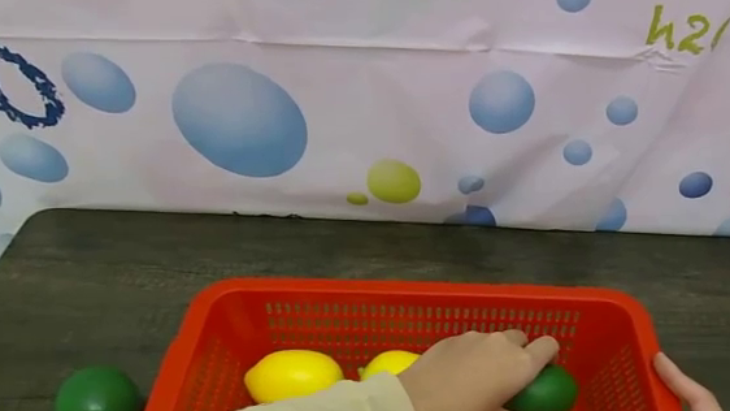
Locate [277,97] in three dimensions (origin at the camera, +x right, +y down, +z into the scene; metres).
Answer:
(-0.076, -0.104, 0.592)

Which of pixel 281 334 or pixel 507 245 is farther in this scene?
pixel 507 245

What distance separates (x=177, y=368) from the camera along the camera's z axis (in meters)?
0.42

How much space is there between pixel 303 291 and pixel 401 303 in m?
0.08

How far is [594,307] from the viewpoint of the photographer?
18.20 inches

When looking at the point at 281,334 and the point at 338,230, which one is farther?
the point at 338,230

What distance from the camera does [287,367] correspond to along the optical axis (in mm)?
486

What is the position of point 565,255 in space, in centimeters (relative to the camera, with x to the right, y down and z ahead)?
(21.9, 5.8, 65.1)

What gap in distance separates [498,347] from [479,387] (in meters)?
0.04

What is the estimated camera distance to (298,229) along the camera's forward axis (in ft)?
2.25

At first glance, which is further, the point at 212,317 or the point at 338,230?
the point at 338,230

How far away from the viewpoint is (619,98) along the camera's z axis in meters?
0.54

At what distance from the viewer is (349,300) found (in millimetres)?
498

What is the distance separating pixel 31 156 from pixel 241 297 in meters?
0.33

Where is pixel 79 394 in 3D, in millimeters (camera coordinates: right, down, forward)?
(-217, 159, 480)

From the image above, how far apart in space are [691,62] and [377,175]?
306 millimetres

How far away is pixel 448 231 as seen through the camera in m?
0.68

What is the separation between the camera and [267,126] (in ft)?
2.01

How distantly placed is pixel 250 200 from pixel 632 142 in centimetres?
39.3

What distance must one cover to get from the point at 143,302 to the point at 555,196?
427 mm

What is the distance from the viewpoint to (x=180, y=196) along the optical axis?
0.69 metres
